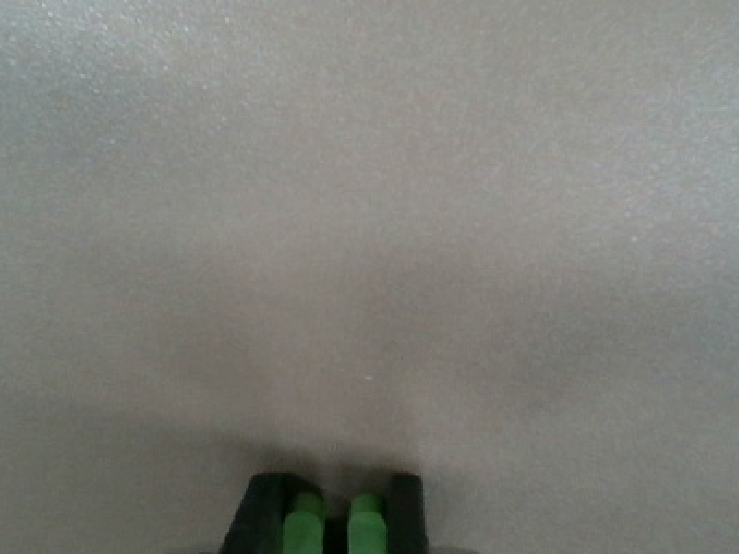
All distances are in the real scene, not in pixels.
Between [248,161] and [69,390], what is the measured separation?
0.063 meters

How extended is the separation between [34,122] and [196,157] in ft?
0.112

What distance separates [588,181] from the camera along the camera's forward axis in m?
0.144

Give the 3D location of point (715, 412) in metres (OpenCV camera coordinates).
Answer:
(0.074, 0.029, 0.151)

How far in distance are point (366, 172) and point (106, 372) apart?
0.070 metres

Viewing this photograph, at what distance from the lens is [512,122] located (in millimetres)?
143

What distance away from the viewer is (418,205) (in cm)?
14.6

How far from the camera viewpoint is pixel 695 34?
0.138m

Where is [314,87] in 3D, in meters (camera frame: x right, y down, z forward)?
(-0.011, -0.038, 0.143)

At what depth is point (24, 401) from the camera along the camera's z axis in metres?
0.155

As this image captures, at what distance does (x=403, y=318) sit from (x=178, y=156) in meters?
0.057

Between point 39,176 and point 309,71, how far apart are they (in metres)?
0.060

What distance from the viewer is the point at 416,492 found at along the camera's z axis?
152 mm

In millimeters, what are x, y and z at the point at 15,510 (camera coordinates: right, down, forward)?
(-79, 52, 160)

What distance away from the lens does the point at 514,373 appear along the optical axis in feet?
0.495

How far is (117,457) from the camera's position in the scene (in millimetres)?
157

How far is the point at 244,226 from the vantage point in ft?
0.485

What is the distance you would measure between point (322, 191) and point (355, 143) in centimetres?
1.2
